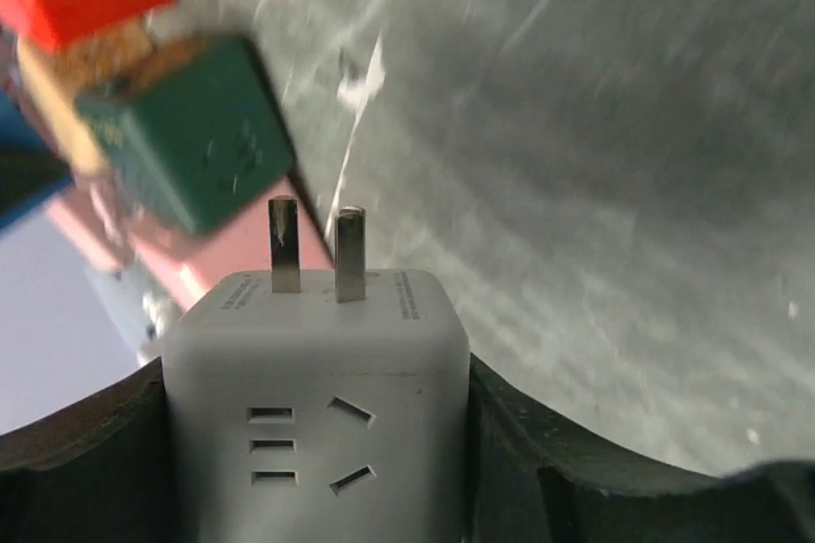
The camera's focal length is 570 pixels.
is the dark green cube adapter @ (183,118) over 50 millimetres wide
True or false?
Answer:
true
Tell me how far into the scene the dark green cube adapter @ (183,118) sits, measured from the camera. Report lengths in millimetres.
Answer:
That's 200 millimetres.
